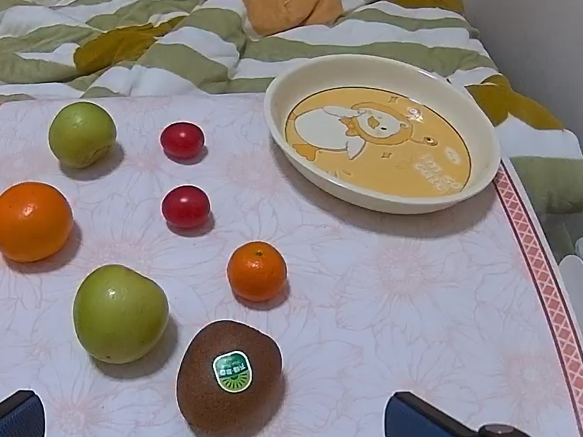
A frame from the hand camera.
### Moving the center of a region of interest from the kiwi over to the green apple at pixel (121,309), is the horizontal move to the left or right?
left

### Which way does the green apple slide in the picture if it's pulled toward the kiwi, left or right?
right

### Reading the photo row by row from the bottom, which of the kiwi or the cherry tomato at pixel (185,205) would you reach first?
the kiwi

### Right or left: which direction should I push the cherry tomato at pixel (185,205) to close its gap with the photo's centre line?
right

